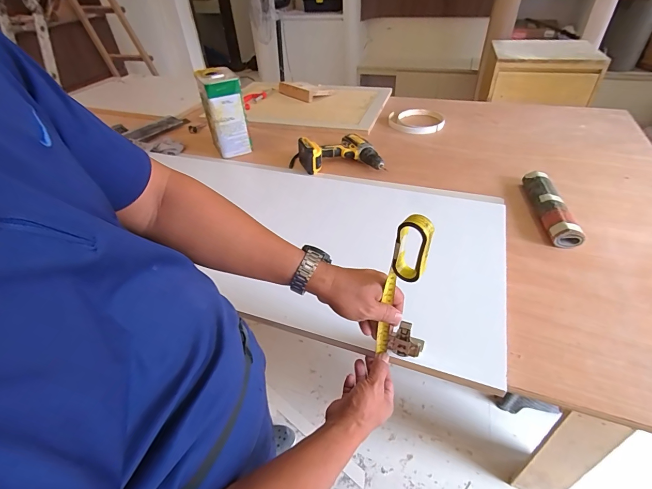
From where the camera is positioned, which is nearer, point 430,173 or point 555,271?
point 555,271

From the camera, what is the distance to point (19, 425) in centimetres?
15.6

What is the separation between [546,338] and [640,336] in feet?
0.47

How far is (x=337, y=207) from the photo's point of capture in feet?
3.16

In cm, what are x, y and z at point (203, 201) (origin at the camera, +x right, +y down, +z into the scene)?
(-14.0, -4.9, 39.3)

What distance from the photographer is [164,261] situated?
0.32 metres

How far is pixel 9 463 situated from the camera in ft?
0.47

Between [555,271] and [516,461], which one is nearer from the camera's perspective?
[555,271]

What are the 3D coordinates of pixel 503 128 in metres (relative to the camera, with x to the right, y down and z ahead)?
(0.598, -0.389, 1.161)

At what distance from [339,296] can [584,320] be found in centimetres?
44.8

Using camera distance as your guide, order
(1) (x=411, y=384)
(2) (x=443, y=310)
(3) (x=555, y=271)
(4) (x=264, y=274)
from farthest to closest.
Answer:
(1) (x=411, y=384) → (3) (x=555, y=271) → (2) (x=443, y=310) → (4) (x=264, y=274)

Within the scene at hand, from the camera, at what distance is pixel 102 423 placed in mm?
199

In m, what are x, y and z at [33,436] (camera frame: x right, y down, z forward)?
(-0.135, 0.088, 0.159)

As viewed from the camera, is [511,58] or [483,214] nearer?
[483,214]

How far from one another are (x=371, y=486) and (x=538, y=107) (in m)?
1.42

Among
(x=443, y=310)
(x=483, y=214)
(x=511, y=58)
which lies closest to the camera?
(x=443, y=310)

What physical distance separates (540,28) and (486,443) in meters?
2.24

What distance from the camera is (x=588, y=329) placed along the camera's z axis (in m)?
0.57

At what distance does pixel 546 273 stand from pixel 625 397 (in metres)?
0.24

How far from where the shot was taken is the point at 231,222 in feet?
1.33

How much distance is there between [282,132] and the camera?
125.0 centimetres

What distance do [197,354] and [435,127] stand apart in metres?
1.11

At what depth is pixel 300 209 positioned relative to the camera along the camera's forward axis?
101.4 centimetres
